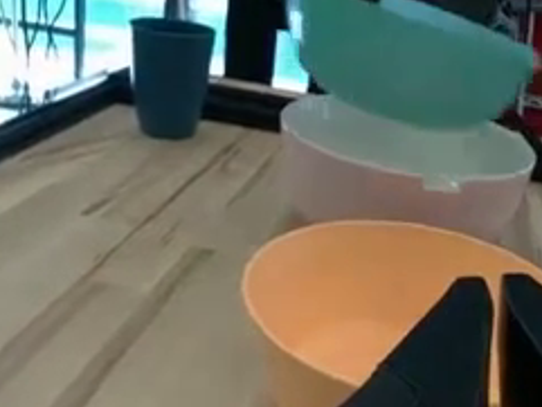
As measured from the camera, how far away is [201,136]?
0.762m

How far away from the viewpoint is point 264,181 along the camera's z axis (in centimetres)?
66.4

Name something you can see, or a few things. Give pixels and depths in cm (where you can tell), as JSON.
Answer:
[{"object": "orange bowl", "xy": [360, 306]}, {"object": "small dark cup", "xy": [167, 75], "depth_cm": 71.3}]

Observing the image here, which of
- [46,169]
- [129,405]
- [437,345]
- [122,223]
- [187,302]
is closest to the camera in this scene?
[437,345]

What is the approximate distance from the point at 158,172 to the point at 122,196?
0.062m

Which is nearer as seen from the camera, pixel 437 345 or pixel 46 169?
pixel 437 345

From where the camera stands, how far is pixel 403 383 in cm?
6.9

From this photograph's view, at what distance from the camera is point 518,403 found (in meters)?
0.082

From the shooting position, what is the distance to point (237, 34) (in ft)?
3.757

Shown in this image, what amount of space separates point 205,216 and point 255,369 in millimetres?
198

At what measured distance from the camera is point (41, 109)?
2.382ft

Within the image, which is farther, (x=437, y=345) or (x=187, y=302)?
(x=187, y=302)

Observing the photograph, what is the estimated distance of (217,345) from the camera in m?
0.421

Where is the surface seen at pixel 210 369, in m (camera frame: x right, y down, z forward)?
(-0.030, 0.088, 0.398)

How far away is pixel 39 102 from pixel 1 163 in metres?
0.114

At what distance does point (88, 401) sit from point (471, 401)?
33.1 centimetres

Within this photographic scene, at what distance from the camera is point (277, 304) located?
389mm

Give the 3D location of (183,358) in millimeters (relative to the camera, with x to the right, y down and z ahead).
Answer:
(-44, 83, 407)
